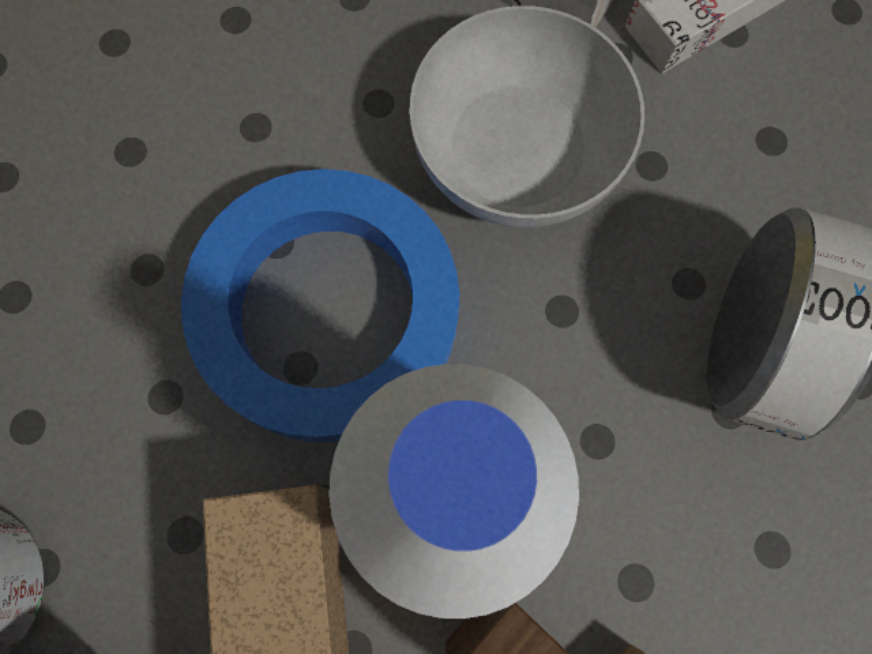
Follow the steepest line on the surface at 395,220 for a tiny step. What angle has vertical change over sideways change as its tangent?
Approximately 0 degrees
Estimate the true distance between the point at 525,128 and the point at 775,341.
Approximately 0.15 m
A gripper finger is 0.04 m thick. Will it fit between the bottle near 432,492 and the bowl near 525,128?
Yes
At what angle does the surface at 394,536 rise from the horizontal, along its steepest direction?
Approximately 60 degrees
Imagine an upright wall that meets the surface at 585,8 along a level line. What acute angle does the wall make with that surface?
Approximately 1 degree
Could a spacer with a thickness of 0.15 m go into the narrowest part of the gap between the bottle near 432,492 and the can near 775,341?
No
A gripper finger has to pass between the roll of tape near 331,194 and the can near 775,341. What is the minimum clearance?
Approximately 0.11 m
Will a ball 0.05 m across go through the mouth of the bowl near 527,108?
Yes
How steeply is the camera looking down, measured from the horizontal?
Approximately 76 degrees
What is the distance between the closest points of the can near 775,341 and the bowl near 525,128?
Approximately 0.06 m
